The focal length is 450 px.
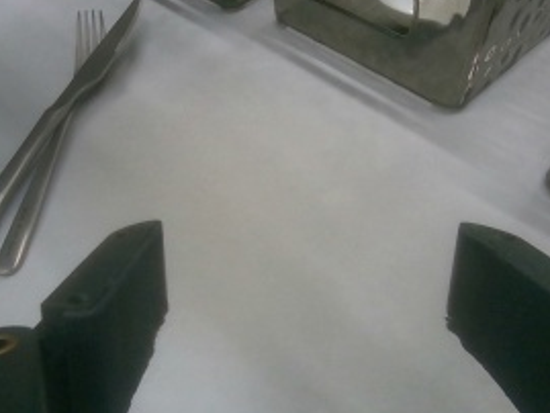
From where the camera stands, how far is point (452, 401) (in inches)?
6.32

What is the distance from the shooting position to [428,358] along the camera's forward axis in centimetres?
17.1

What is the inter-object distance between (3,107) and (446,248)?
0.926ft

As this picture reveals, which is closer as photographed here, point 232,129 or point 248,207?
point 248,207

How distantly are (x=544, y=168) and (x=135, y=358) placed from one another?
0.216 metres

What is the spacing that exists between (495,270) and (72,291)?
0.076 m

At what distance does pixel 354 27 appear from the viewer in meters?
0.260

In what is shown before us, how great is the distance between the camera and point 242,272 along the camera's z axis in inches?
7.90

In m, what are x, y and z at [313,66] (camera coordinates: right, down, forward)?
(0.025, -0.089, 0.284)

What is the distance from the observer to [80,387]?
6.5 centimetres

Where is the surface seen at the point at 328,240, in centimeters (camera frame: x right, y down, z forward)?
(2.5, 1.6, 20.7)

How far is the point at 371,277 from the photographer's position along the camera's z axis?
0.193 meters

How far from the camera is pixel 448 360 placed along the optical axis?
16.9 centimetres

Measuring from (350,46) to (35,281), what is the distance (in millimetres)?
217

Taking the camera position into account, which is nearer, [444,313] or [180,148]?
[444,313]

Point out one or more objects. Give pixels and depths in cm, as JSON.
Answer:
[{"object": "fork", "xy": [27, 193], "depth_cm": 23.7}]

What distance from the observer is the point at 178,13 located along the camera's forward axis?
0.336m

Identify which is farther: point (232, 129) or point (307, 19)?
point (307, 19)
